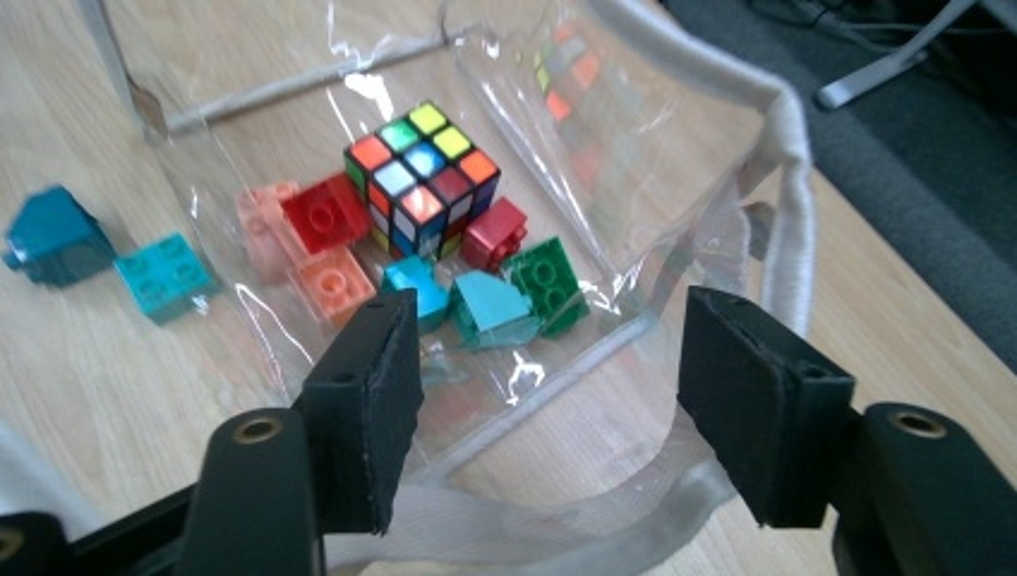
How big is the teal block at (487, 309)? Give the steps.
True size ≈ 3.9 cm
Opposite edges: (452, 309), (528, 309)
Apparent size = 528 − 452 = 76 px
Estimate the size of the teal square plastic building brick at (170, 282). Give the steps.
True size ≈ 3.6 cm
Opposite edges: (148, 244), (186, 311)
Apparent size = √((186 − 148)² + (311 − 244)²) = 77 px
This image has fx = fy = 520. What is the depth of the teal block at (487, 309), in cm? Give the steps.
Distance from the camera = focal length × true size / apparent size = 520 × 3.9 / 76 = 26.7 cm
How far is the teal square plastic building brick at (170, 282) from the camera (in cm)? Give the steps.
Distance from the camera = focal length × true size / apparent size = 520 × 3.6 / 77 = 24.3 cm
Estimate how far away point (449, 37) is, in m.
0.359
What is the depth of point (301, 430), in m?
0.064
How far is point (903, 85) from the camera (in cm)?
156.9
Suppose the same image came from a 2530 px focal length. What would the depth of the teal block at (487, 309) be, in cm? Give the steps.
Distance from the camera = focal length × true size / apparent size = 2530 × 3.9 / 76 = 129.8 cm
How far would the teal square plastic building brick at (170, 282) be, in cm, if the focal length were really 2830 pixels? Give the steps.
Distance from the camera = focal length × true size / apparent size = 2830 × 3.6 / 77 = 132.3 cm
